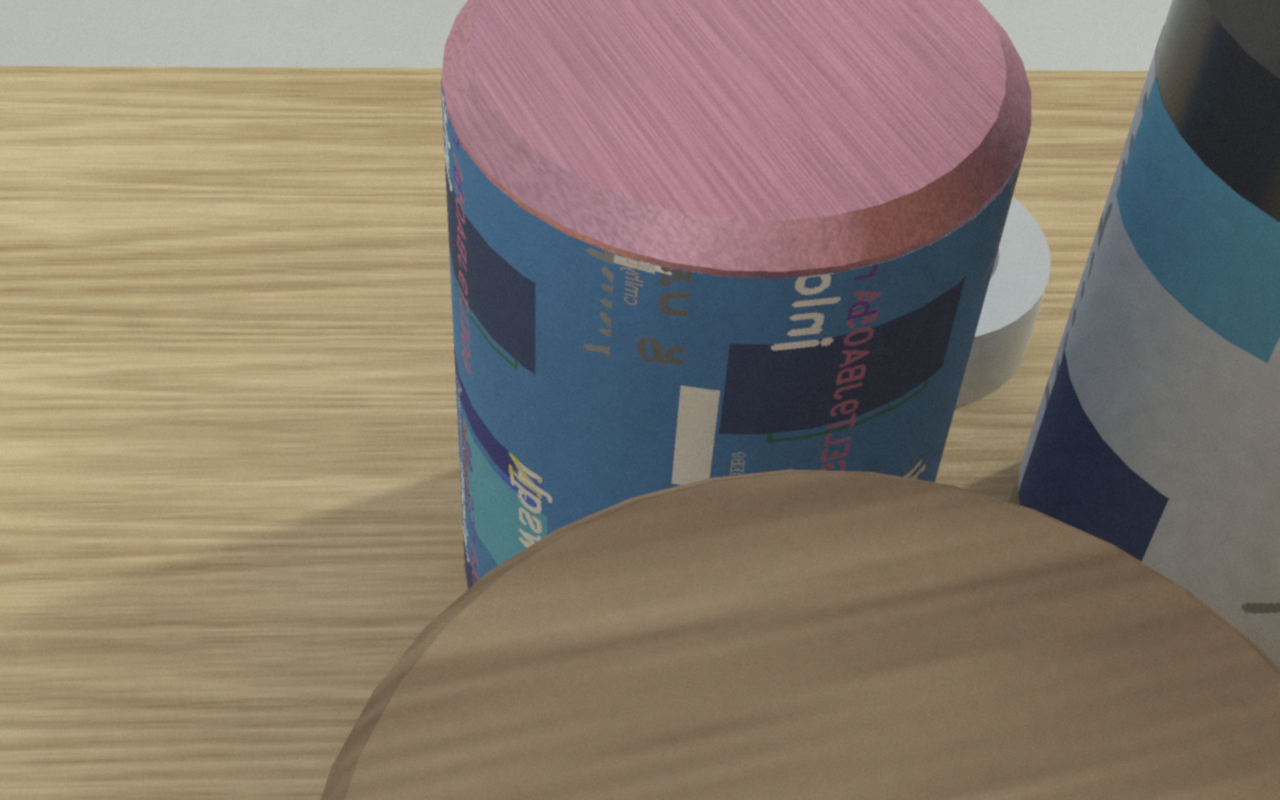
camera to the surface at (994, 400) longer than camera to the can at pixel (714, 242)?
Yes.
camera to the surface at (1237, 45) longer than camera to the surface at (1006, 487)?
No.
camera to the surface at (1265, 464) longer than camera to the surface at (804, 661)?
Yes.
